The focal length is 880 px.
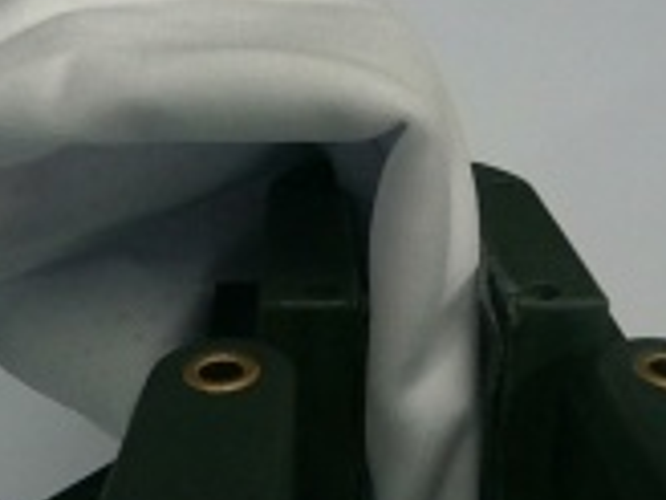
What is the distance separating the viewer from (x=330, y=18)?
0.295 feet

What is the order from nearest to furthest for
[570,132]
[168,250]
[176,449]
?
[176,449] < [168,250] < [570,132]

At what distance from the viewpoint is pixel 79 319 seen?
0.105 metres

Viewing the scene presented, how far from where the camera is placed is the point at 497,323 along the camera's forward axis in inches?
3.26

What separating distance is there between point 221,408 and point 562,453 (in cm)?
3.3

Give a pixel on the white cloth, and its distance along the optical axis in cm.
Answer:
(79, 128), 8.1 cm

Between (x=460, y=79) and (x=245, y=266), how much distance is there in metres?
0.251

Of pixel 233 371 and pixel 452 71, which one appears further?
pixel 452 71

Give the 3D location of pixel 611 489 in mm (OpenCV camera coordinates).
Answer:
(22, 19, 70)

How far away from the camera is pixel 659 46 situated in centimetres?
39.4

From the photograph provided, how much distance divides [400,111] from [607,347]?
2.9 centimetres

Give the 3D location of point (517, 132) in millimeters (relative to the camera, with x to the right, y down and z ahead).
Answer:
(69, -44, 331)

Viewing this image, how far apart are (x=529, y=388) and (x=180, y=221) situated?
4.7 cm

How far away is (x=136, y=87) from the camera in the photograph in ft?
0.261

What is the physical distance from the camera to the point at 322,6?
0.092m

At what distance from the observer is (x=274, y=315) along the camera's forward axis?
8.0cm

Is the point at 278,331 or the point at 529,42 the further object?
the point at 529,42

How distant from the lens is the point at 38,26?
3.21 inches
